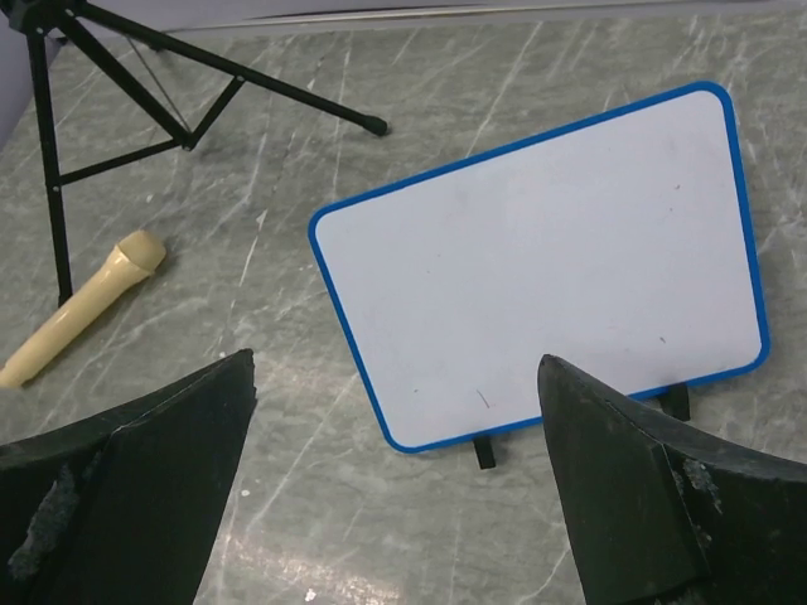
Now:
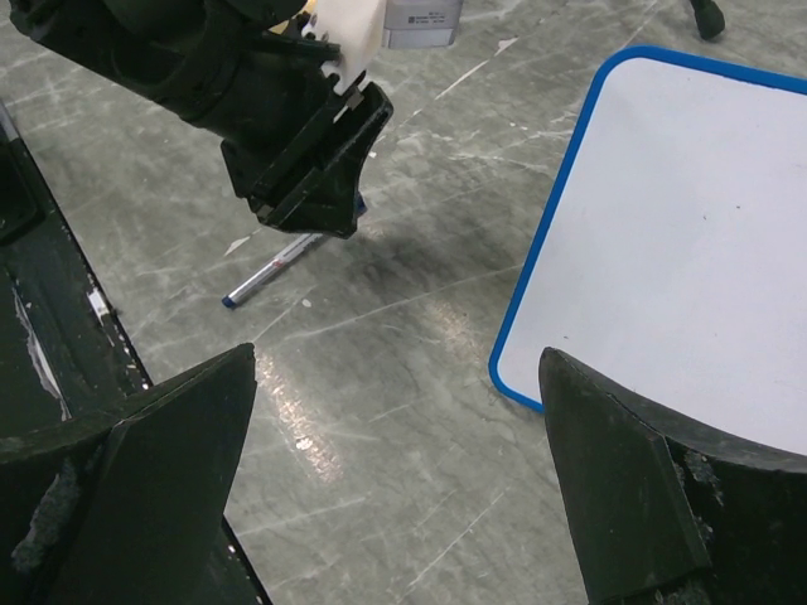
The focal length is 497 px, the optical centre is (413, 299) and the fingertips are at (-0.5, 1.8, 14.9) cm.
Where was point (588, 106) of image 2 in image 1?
[318, 254]
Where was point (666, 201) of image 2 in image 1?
[401, 275]
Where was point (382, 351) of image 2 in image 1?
[319, 484]
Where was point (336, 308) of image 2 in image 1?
[268, 480]
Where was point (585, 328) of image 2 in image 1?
[423, 376]
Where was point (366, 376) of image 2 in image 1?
[320, 511]
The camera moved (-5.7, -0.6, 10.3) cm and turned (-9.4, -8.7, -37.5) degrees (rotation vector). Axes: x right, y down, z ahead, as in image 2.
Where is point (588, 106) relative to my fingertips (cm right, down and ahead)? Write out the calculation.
In image 1: (318, 254)
Lens distortion: small
Corrected for the turn = (318, 254) rotated by (9.4, 8.7, 37.5) degrees = (462, 150)
Parallax in x = 462 − 588 = -126 px
Pixels from centre = 462 − 413 = 49 px
Depth = (focal length × move right − pixels from centre × move ahead) ÷ parallax = (497 × (-5.7) − 49 × 10.3) ÷ (-126) = (-2832.9 − 504.7) ÷ (-126) = -3337.6 ÷ (-126) = 26.5 cm
Right of the camera = (x − centre x) × depth ÷ focal length = (588 − 413) × 26.5 ÷ 497 = 9.3 cm
Down from the camera = (y − centre y) × depth ÷ focal length = (106 − 299) × 26.5 ÷ 497 = -10.3 cm
Offset = (right, down, depth) − fingertips = (9.3, -10.3, 26.5) − (-0.5, 1.8, 14.9) = (9.8, -12.1, 11.6) cm
Between the fingers? no
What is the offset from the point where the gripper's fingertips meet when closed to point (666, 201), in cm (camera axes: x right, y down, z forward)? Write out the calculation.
In image 1: (401, 275)
Lens distortion: small
Corrected for the turn = (401, 275) rotated by (9.4, 8.7, 37.5) degrees = (516, 219)
Parallax in x = 516 − 666 = -150 px
Pixels from centre = 516 − 413 = 103 px
Depth = (focal length × move right − pixels from centre × move ahead) ÷ parallax = (497 × (-5.7) − 103 × 10.3) ÷ (-150) = (-2832.9 − 1060.9) ÷ (-150) = -3893.8 ÷ (-150) = 26.0 cm
Right of the camera = (x − centre x) × depth ÷ focal length = (666 − 413) × 26.0 ÷ 497 = 13.2 cm
Down from the camera = (y − centre y) × depth ÷ focal length = (201 − 299) × 26.0 ÷ 497 = -5.1 cm
Offset = (right, down, depth) − fingertips = (13.2, -5.1, 26.0) − (-0.5, 1.8, 14.9) = (13.7, -6.9, 11.1) cm
Between the fingers? no
